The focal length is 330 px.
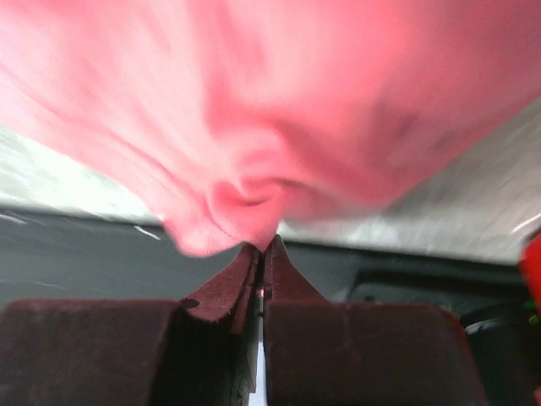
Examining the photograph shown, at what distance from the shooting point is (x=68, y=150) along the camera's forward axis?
0.464 ft

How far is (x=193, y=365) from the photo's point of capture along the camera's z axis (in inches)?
1.67

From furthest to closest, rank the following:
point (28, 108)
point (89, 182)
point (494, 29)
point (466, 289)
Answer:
1. point (466, 289)
2. point (89, 182)
3. point (28, 108)
4. point (494, 29)

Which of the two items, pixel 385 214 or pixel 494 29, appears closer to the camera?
pixel 494 29

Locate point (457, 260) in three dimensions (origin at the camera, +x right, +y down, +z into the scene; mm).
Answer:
(97, 32, 178)

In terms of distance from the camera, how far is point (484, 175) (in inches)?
5.39

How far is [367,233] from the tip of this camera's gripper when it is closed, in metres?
0.05

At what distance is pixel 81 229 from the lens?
17.7 cm

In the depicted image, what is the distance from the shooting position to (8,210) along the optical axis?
17.1 centimetres

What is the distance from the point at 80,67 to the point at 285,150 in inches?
3.12

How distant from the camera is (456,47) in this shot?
0.334 ft

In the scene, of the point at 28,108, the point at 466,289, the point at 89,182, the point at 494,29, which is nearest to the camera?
the point at 494,29

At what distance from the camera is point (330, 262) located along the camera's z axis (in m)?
0.18

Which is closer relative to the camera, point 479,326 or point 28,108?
point 28,108

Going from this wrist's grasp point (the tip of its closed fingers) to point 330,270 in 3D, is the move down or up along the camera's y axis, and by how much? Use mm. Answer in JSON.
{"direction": "down", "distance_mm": 20}

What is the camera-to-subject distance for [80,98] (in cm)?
12.6

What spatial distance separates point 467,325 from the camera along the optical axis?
19.0cm

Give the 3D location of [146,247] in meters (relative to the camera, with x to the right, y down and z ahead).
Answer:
(-0.073, 0.026, 0.184)

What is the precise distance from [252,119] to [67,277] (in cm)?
17.0

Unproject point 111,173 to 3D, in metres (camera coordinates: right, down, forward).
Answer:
(-0.075, -0.012, 0.149)

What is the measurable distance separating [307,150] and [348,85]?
0.03 m

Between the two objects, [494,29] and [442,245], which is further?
[442,245]

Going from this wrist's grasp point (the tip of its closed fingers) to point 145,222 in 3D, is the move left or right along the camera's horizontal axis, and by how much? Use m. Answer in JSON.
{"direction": "left", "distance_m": 0.062}

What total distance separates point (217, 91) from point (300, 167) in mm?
43

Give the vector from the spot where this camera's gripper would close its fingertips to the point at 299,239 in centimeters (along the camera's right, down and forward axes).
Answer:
(1.7, 0.1, 2.4)

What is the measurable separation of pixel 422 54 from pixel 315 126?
4.2cm

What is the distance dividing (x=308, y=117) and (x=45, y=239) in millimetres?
164
